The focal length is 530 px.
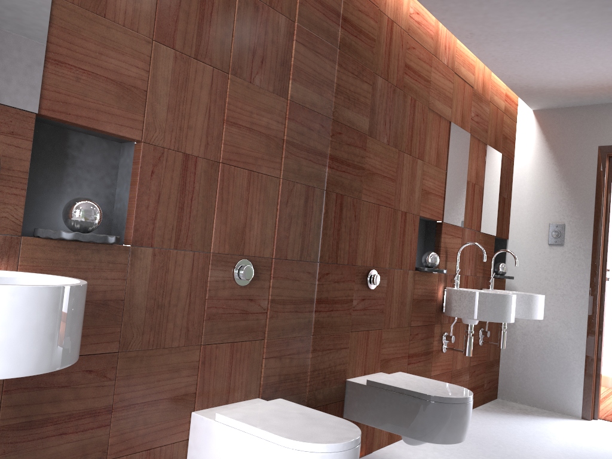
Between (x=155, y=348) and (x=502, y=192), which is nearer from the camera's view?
(x=155, y=348)

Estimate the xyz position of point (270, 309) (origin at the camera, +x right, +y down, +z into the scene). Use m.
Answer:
(-0.14, 0.31, 2.07)

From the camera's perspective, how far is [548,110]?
1776mm

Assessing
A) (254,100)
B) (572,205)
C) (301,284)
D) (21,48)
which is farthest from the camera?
(301,284)

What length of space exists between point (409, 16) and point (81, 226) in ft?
4.98

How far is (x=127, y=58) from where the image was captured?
1.56 meters

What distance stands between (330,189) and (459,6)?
2.88ft

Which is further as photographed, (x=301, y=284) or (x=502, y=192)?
(x=301, y=284)

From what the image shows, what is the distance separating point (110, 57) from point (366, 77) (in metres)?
1.11

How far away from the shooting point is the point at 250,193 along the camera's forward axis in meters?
1.98

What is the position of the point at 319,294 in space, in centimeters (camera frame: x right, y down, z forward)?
(6, 28, 229)

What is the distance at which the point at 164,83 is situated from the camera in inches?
65.7

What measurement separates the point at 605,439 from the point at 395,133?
1271mm

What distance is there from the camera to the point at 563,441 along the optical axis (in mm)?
1648

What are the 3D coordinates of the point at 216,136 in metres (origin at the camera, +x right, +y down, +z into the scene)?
(-0.31, -0.32, 1.84)

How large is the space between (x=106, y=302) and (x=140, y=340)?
178mm

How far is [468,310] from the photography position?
1.88 m

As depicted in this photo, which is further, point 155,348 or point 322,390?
point 322,390

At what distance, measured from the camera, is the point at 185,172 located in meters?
1.74

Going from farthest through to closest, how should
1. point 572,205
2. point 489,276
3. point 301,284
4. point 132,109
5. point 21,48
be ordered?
1. point 301,284
2. point 489,276
3. point 572,205
4. point 132,109
5. point 21,48

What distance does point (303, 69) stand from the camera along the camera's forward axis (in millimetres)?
2179

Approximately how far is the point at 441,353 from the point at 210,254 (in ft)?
2.97

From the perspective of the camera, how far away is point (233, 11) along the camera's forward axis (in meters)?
1.88
